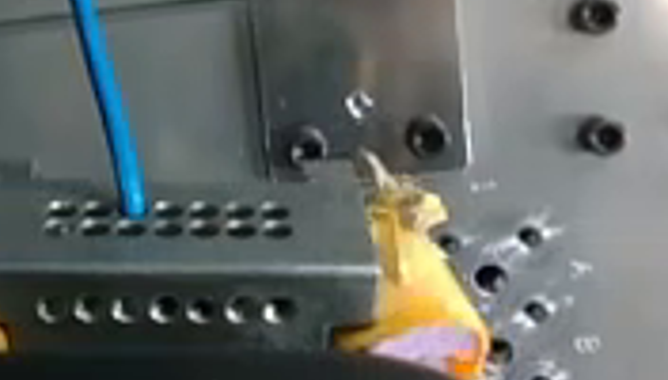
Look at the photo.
**Question:** Looking at this photo, what's the depth of the spot at (24,58)?
**Answer:** 303 mm

**Question:** What depth does the camera see the spot at (408,13) at?
**Answer:** 307 mm

**Question:** how much further is the spot at (590,131) than the spot at (146,305) from the cam
**Answer:** 200 mm

